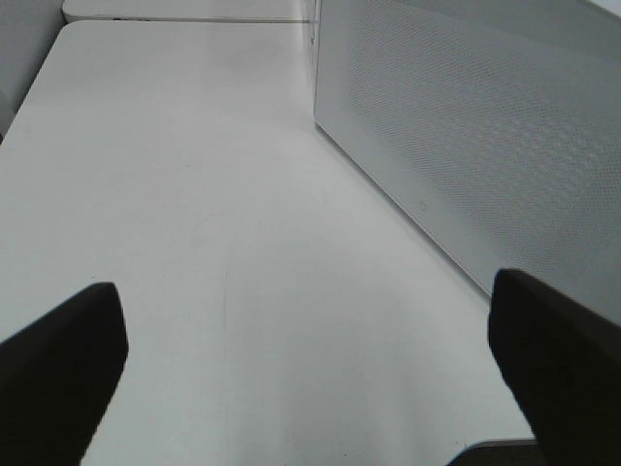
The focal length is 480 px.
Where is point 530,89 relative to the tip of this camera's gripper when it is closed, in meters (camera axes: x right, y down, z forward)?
(0.134, -0.106, 0.172)

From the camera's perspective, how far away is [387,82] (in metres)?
0.403

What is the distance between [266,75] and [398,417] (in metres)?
0.435

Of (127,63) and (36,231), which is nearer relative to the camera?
(36,231)

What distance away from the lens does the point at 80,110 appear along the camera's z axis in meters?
0.557

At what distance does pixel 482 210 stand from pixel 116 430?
0.305 meters

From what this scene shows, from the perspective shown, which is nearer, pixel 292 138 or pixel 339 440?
pixel 339 440

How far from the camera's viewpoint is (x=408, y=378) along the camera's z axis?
35.8 centimetres

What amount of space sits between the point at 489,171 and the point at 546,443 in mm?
268

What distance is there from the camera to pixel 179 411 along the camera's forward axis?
0.338 metres

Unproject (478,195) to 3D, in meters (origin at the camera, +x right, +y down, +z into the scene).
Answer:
(0.129, -0.012, 0.365)

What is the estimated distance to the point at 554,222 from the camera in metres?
0.315

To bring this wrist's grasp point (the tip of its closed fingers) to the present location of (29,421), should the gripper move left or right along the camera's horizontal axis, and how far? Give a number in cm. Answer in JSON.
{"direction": "left", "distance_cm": 4.6}

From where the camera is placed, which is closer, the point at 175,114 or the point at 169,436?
the point at 169,436

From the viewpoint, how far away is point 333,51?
1.490 feet

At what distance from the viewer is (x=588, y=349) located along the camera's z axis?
0.286ft

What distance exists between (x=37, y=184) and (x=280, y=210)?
24.3 centimetres

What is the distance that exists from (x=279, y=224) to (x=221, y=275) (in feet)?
0.245

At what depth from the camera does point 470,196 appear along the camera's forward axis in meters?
0.374

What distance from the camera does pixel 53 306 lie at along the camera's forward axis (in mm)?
390

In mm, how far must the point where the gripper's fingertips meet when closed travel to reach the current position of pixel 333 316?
274

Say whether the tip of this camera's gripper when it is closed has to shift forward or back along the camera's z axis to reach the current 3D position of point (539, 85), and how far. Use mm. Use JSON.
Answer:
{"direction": "forward", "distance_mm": 166}

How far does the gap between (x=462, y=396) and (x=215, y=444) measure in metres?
0.177

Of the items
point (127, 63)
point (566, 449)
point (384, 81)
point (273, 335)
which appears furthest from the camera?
point (127, 63)

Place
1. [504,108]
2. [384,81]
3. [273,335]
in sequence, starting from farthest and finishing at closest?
[384,81], [273,335], [504,108]

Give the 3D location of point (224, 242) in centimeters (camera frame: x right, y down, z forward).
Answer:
(-7.7, 2.8, 43.6)

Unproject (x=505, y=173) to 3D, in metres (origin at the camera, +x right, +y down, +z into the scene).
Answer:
(0.136, -0.027, 0.334)
